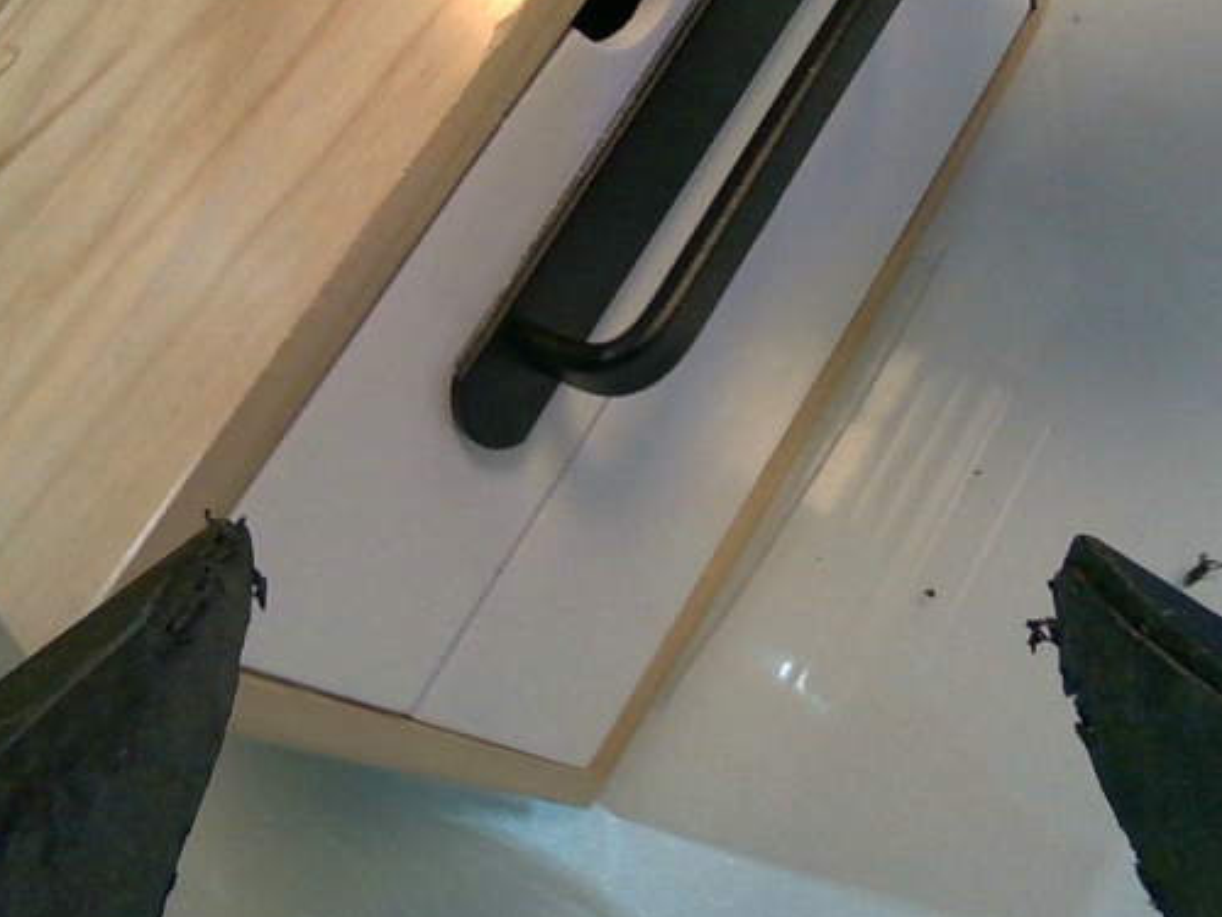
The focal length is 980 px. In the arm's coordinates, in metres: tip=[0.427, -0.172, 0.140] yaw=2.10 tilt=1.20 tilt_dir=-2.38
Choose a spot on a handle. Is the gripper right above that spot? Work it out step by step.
Handle: at (534, 348)
Where the gripper would land: (995, 862)
Gap right in the image ≈ -0.046 m
Gap up in the image ≈ 0.076 m
Image right, in the arm's axes = (cos(yaw), sin(yaw)) = (cos(2.10), sin(2.10)) = (-0.505, 0.863)
Image up, in the arm's axes = (-sin(yaw), cos(yaw)) = (-0.863, -0.505)
Move = gap right × image right + gap up × image up = -0.046 × (-0.505, 0.863) + 0.076 × (-0.863, -0.505) = (-0.042, -0.078) m
Goal = tip + move = (0.427, -0.172) + (-0.042, -0.078) = (0.385, -0.250) m
Distance to move = √((-0.042)² + (-0.078)²) = 0.089 m
Lined up (within 0.02 m)? 0.089 ≥ 0.02, so no
